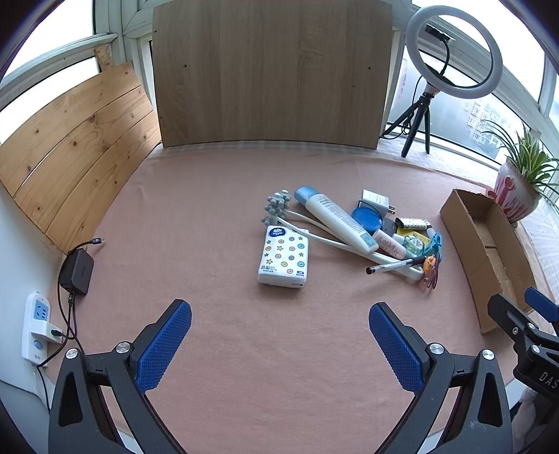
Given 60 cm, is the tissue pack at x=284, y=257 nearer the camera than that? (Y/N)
Y.
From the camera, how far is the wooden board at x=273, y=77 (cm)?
37.0 cm.
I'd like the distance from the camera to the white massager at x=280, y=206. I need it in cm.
28.1 cm.
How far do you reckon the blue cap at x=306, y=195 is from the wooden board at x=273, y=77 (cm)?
29.5 cm.
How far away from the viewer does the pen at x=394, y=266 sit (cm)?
24.3 cm.
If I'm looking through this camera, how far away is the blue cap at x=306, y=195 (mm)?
311 mm.
